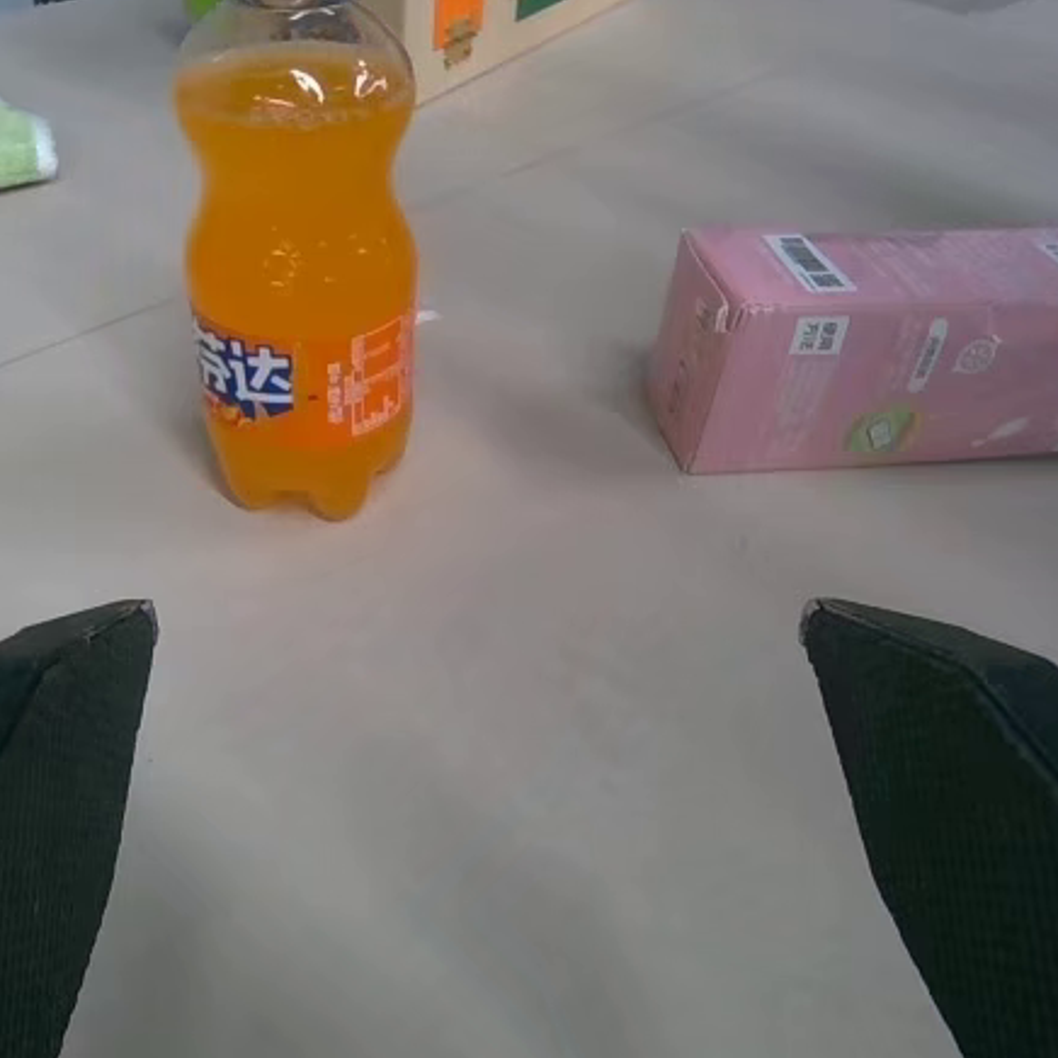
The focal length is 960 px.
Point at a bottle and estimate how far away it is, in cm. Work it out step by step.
Position in the image: (302, 277)
Edge pixels: (185, 254), (415, 251)
Size in the image = √((415 − 185)² + (254 − 251)²) = 230 px
True size ≈ 5.4 cm
Depth = focal length × true size / size in the image = 960 × 5.4 / 230 = 22.5 cm
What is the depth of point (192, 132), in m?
0.199
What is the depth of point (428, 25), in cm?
46.6
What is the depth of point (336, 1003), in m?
0.171
